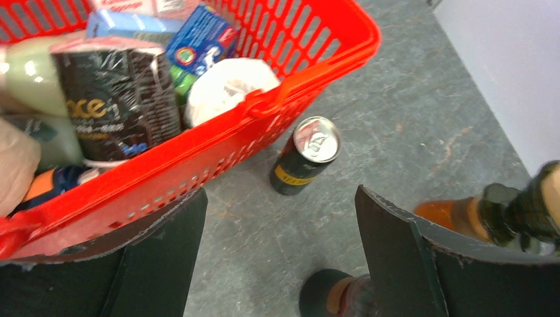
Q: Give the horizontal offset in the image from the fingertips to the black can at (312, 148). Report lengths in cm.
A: Maybe 3.1 cm right.
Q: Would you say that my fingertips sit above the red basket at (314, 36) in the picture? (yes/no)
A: No.
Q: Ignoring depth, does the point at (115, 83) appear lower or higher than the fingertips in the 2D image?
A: The point at (115, 83) is higher in the 2D image.
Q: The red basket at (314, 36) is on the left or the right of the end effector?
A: Right for the red basket.
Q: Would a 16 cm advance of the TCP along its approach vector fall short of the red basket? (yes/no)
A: yes
